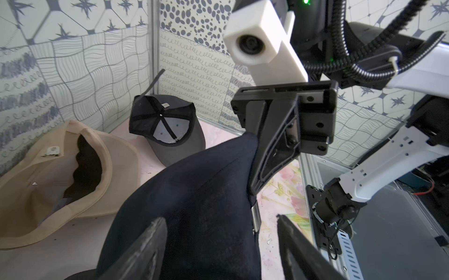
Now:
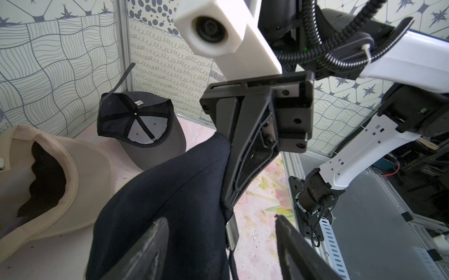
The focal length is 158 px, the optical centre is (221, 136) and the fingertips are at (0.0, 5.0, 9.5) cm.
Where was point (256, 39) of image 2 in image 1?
[288, 52]
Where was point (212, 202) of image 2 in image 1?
[240, 188]
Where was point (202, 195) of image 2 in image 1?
[231, 182]
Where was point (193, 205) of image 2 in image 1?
[223, 190]
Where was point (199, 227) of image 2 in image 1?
[226, 210]
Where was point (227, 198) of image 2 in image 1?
[253, 185]
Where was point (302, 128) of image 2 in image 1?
[323, 132]
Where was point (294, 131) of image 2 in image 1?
[316, 135]
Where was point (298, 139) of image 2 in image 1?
[319, 142]
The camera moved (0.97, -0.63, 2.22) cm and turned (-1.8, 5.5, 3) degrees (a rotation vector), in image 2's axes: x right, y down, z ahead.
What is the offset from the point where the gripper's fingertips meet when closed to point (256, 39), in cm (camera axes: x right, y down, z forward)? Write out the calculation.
Match in image 1: (288, 52)
Lens distortion: small, but non-square pixels can throw off triangulation
Estimated depth ≈ 10.4 cm
Right of the camera ≈ 2.3 cm
Down from the camera ≈ -6.0 cm
Offset = (right, down, depth) - fingertips = (2.3, -6.0, 10.4) - (0.0, 5.0, 9.5) = (2.3, -11.0, 0.9) cm
Between the fingers? no
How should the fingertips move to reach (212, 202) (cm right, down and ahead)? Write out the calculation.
Match in image 1: (240, 188)
Lens distortion: small
With the camera's turn undone = (240, 188) rotated by (1.8, -5.5, -3) degrees = (227, 182)
Parallax in y = 182 - 202 = -20 px
Pixels from centre = 182 - 136 = 46 px
Depth = (focal length * move down - pixels from centre * move ahead) / parallax = (158 * (-0.63) - 46 * 2.22) / (-20) = (-99.54 - 102.12) / (-20) = -201.66 / (-20) = 10.1 cm
Right of the camera ≈ -0.6 cm
Down from the camera ≈ 4.0 cm
Offset = (right, down, depth) - fingertips = (-0.6, 4.0, 10.1) - (0.0, 5.0, 9.5) = (-0.6, -1.0, 0.6) cm
Between the fingers? maybe
